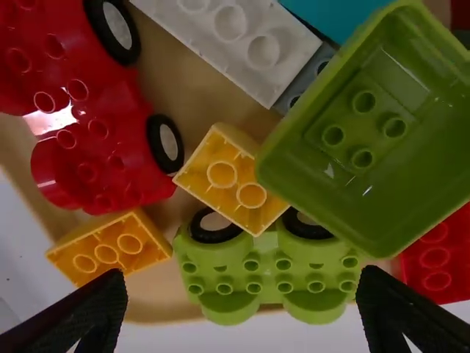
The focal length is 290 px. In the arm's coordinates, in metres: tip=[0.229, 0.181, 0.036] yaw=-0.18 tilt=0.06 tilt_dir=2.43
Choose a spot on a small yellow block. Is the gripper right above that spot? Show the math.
Small yellow block: pixel (222, 176)
Spot straight below the gripper: (247, 220)
Gap right in the picture ≈ -0.011 m
Gap up in the picture ≈ 0.019 m
Picture right, in the arm's axes = (cos(yaw), sin(yaw)) = (cos(-0.18), sin(-0.18)) = (0.984, -0.179)
Picture up, in the arm's axes = (-sin(yaw), cos(yaw)) = (0.179, 0.984)
Move = gap right · picture right + gap up · picture up = -0.011 · (0.984, -0.179) + 0.019 · (0.179, 0.984) = (-0.007, 0.021) m
Goal = tip + move = (0.229, 0.181) + (-0.007, 0.021) = (0.222, 0.202) m
Distance to move = √((-0.007)² + 0.021²) = 0.022 m
Lined up (within 0.02 m)? 0.022 ≥ 0.02, so no
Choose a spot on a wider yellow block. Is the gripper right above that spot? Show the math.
Wider yellow block: pixel (112, 248)
Spot straight below the gripper: (247, 220)
Gap right in the picture ≈ -0.069 m
Gap up in the picture ≈ -0.022 m
Picture right, in the arm's axes = (cos(yaw), sin(yaw)) = (cos(-0.18), sin(-0.18)) = (0.984, -0.179)
Picture up, in the arm's axes = (-sin(yaw), cos(yaw)) = (0.179, 0.984)
Move = gap right · picture right + gap up · picture up = -0.069 · (0.984, -0.179) + (-0.022) · (0.179, 0.984) = (-0.072, -0.009) m
Goal = tip + move = (0.229, 0.181) + (-0.072, -0.009) = (0.157, 0.172) m
Distance to move = √((-0.072)² + (-0.009)²) = 0.073 m
Lined up (within 0.02 m)? 0.073 ≥ 0.02, so no
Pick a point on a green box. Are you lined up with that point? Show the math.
Green box: pixel (352, 184)
Spot straight below the gripper: (247, 220)
Gap right in the picture ≈ 0.040 m
Gap up in the picture ≈ 0.024 m
Picture right, in the arm's axes = (cos(yaw), sin(yaw)) = (cos(-0.18), sin(-0.18)) = (0.984, -0.179)
Picture up, in the arm's axes = (-sin(yaw), cos(yaw)) = (0.179, 0.984)
Move = gap right · picture right + gap up · picture up = 0.040 · (0.984, -0.179) + 0.024 · (0.179, 0.984) = (0.044, 0.016) m
Goal = tip + move = (0.229, 0.181) + (0.044, 0.016) = (0.273, 0.197) m
Distance to move = √(0.044² + 0.016²) = 0.047 m
Lined up (within 0.02 m)? 0.047 ≥ 0.02, so no
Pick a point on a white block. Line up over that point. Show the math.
White block: pixel (228, 37)
Spot straight below the gripper: (247, 220)
Gap right in the picture ≈ -0.007 m
Gap up in the picture ≈ 0.075 m
Picture right, in the arm's axes = (cos(yaw), sin(yaw)) = (cos(-0.18), sin(-0.18)) = (0.984, -0.179)
Picture up, in the arm's axes = (-sin(yaw), cos(yaw)) = (0.179, 0.984)
Move = gap right · picture right + gap up · picture up = -0.007 · (0.984, -0.179) + 0.075 · (0.179, 0.984) = (0.007, 0.075) m
Goal = tip + move = (0.229, 0.181) + (0.007, 0.075) = (0.236, 0.256) m
Distance to move = √(0.007² + 0.075²) = 0.075 m
Lined up already (within 0.02 m)? 0.075 ≥ 0.02, so no
